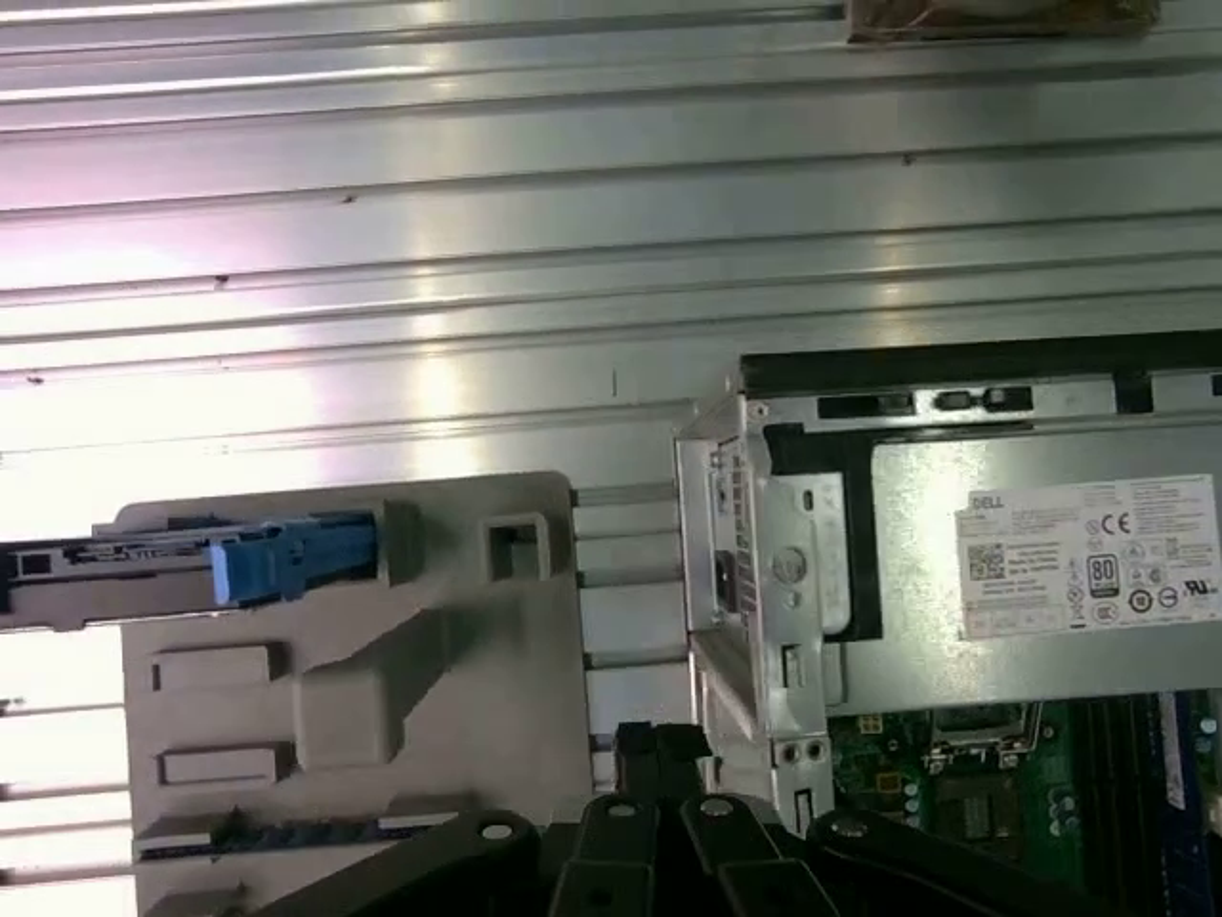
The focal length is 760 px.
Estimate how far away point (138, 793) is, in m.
0.354
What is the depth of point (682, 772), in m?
0.133
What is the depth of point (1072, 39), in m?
0.388
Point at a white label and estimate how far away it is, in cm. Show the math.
Position in the image: (1079, 553)
Edge pixels: (1085, 484), (1095, 630)
Size in the image = √((1095 - 1085)² + (630 - 484)²) = 146 px
Physical size ≈ 4.2 cm
Depth = focal length · physical size / size in the image = 760 · 4.2 / 146 = 21.9 cm
